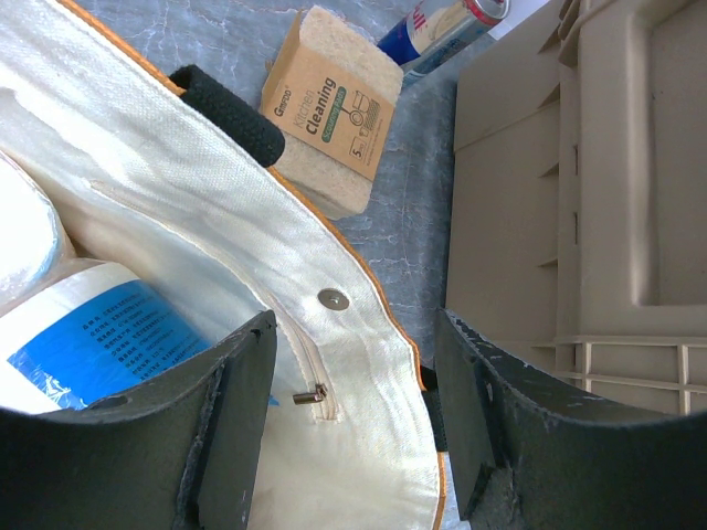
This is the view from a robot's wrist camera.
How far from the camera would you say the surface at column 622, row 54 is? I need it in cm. about 24.6 centimetres
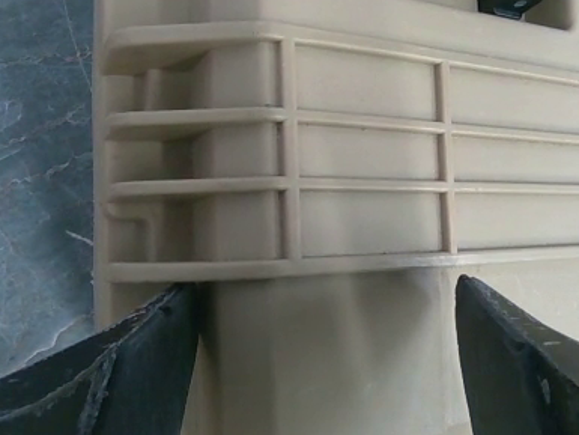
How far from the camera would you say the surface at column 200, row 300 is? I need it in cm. about 14.7 centimetres
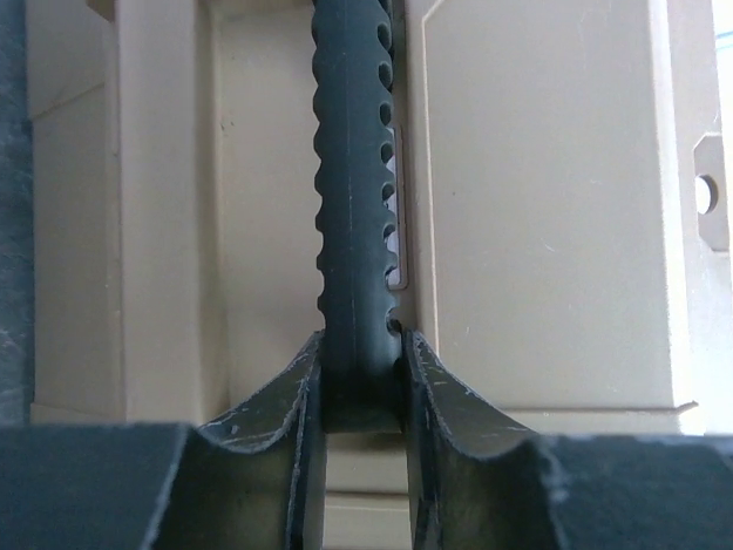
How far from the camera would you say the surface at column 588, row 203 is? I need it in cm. about 15.2 centimetres
